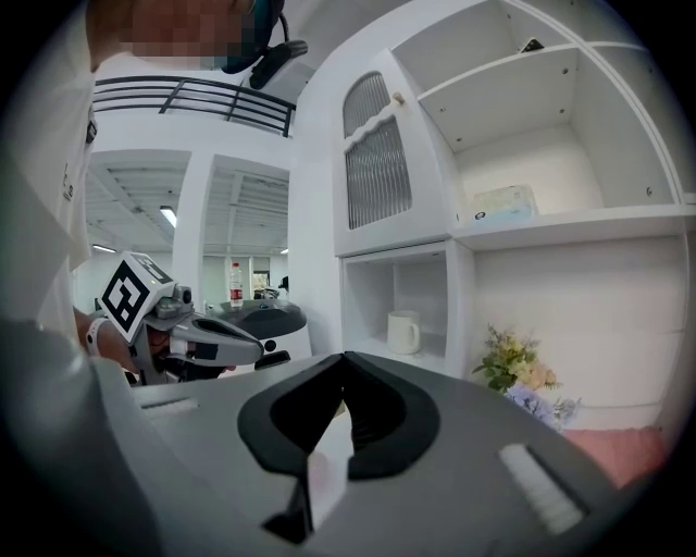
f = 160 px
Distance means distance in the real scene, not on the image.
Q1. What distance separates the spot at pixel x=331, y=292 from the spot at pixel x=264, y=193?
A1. approximately 2096 millimetres

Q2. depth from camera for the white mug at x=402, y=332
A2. approximately 358 millimetres

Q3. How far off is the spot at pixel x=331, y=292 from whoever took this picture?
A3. approximately 911 millimetres

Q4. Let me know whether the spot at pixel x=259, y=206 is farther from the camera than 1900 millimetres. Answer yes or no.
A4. yes

